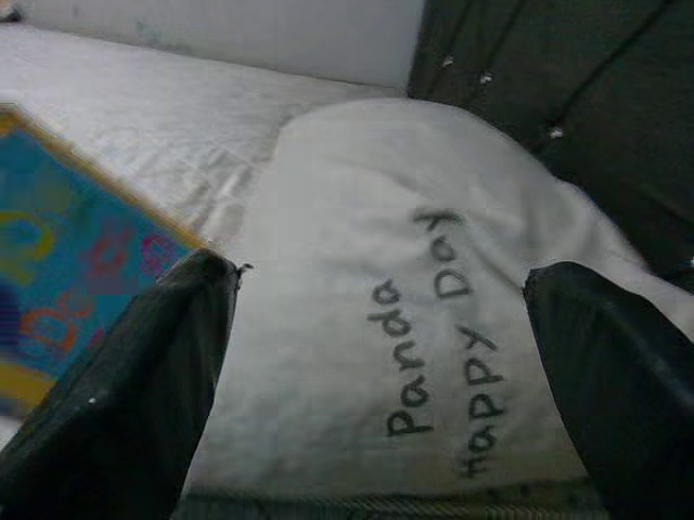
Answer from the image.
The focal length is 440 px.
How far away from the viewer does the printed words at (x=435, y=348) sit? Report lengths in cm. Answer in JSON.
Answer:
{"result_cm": 24.1}
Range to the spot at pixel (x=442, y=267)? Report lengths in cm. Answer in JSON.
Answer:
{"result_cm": 26.0}
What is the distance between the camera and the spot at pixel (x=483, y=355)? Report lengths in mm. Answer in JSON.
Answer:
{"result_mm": 241}
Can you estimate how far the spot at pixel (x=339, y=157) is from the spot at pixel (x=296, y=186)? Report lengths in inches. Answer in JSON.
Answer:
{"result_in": 2.0}
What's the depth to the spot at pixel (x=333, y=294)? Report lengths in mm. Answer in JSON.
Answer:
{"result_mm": 260}
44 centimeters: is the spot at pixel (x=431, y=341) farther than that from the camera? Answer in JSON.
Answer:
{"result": false}
